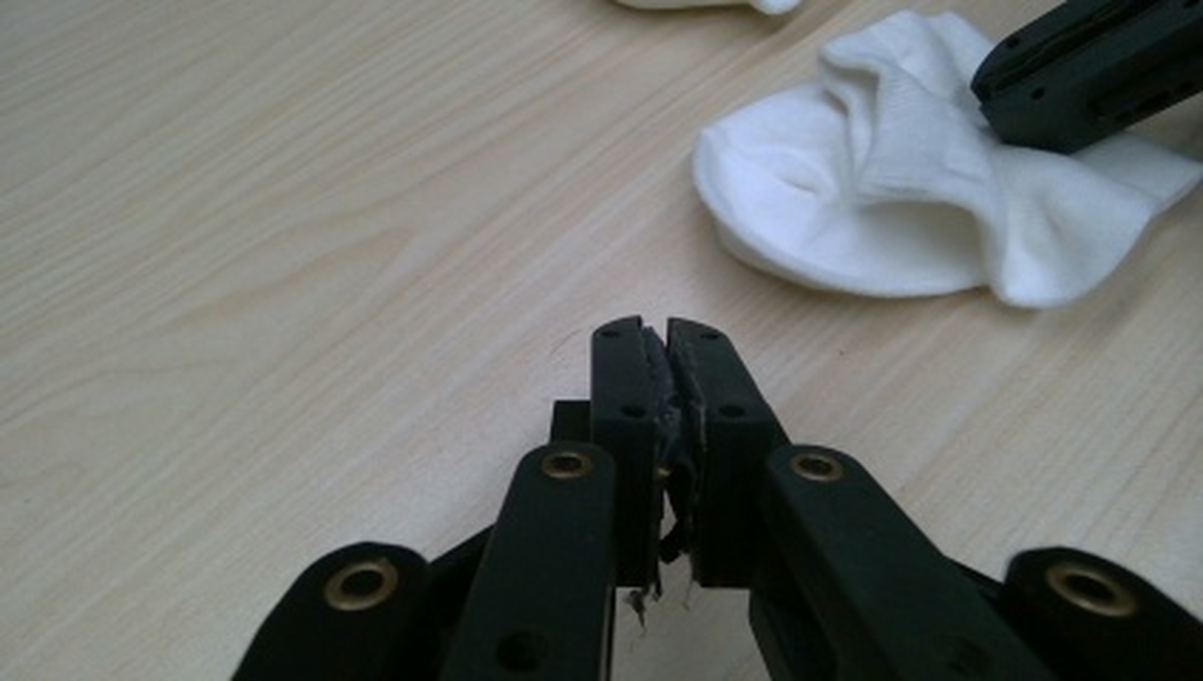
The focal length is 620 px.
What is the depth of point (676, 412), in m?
0.087
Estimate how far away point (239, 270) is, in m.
0.170
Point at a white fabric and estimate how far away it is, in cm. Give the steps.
Pixel: (869, 197)
Edges: (779, 94), (1094, 286)
Size in the image = sqrt((1094 - 779)^2 + (286 - 94)^2) = 369 px
True size: about 8.9 cm
Depth = focal length * true size / size in the image = 620 * 8.9 / 369 = 15.0 cm
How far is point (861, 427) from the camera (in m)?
0.128
